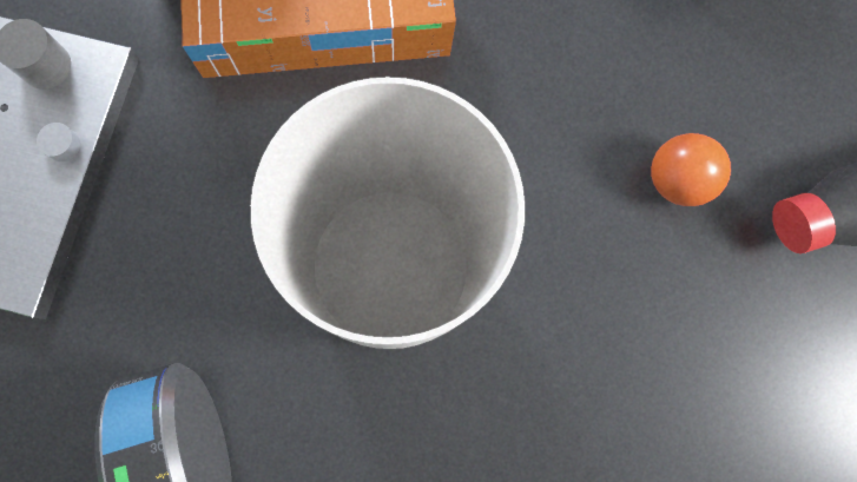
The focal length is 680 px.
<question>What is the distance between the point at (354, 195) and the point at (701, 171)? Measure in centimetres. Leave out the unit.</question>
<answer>18.3</answer>
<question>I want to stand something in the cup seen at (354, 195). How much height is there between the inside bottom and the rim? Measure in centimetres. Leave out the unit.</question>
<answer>14.4</answer>
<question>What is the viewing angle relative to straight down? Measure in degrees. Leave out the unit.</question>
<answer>11</answer>
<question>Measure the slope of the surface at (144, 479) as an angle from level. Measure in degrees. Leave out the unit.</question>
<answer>6</answer>
